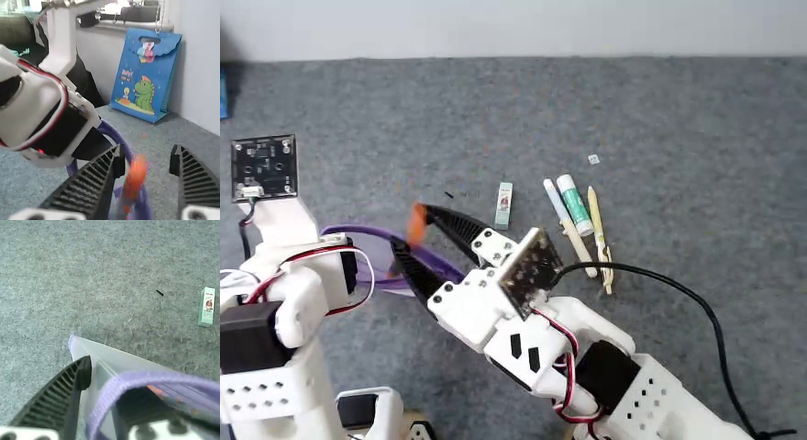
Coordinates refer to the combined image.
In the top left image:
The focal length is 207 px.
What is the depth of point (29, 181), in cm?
39.8
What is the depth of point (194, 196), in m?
0.085
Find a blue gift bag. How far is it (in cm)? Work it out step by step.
Location: (145, 75)
Endpoints: (136, 116), (155, 32)
Size in the image = sqrt((155 - 136)^2 + (116 - 32)^2) = 86 px
True size: about 24.1 cm
Distance from the camera = focal length * true size / size in the image = 207 * 24.1 / 86 = 58.0 cm
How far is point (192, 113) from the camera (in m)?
0.583
